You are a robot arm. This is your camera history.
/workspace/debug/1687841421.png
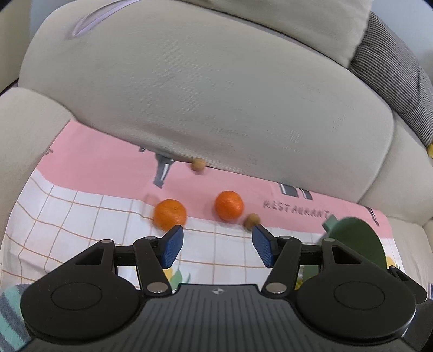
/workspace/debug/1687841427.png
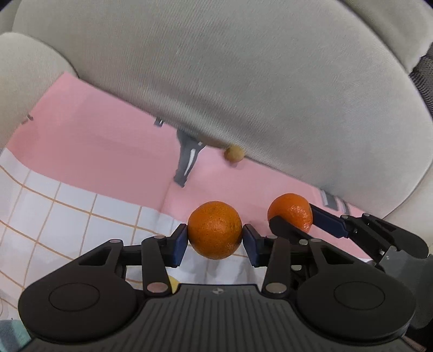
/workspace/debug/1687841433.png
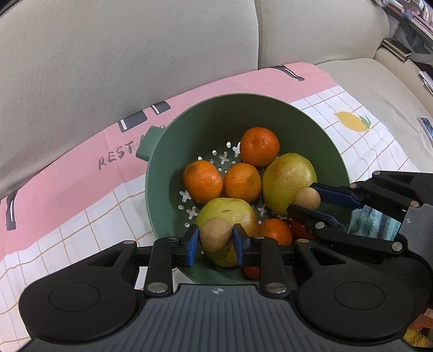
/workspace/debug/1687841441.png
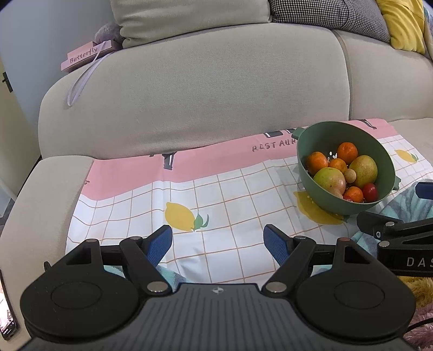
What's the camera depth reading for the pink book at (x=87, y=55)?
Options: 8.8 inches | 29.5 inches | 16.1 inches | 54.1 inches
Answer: 16.1 inches
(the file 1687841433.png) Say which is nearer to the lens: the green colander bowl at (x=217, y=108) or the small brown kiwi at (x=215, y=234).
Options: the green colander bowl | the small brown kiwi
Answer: the small brown kiwi
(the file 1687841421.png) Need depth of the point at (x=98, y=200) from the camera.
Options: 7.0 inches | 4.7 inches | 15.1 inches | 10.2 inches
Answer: 10.2 inches
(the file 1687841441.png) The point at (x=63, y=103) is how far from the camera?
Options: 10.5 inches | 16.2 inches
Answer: 16.2 inches
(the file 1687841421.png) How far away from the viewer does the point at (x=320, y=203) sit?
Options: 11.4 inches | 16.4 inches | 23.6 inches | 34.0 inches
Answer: 16.4 inches
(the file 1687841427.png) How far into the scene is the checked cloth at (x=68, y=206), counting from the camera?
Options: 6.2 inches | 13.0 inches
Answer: 6.2 inches
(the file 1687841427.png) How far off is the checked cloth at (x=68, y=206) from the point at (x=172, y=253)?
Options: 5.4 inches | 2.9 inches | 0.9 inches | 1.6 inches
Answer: 5.4 inches
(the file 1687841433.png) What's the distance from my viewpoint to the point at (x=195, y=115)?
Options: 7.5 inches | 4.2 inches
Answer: 7.5 inches
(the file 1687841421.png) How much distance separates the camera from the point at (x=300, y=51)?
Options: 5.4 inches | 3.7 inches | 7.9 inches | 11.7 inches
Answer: 11.7 inches
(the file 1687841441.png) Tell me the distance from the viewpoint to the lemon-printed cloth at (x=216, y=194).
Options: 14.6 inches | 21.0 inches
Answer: 14.6 inches
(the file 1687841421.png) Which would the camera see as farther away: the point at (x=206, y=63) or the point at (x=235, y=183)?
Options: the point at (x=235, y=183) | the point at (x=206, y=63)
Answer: the point at (x=235, y=183)
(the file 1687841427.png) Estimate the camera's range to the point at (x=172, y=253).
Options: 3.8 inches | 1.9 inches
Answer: 3.8 inches
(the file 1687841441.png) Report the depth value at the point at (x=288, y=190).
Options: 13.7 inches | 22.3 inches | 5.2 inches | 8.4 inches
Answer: 13.7 inches
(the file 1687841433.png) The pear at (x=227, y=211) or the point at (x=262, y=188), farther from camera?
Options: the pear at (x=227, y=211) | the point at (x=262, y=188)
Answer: the point at (x=262, y=188)
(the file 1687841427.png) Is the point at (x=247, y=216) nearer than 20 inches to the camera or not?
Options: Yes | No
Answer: Yes
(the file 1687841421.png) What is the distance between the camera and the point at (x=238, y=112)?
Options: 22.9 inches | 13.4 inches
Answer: 13.4 inches
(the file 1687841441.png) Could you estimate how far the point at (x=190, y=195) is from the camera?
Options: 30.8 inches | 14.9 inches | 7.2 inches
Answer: 14.9 inches
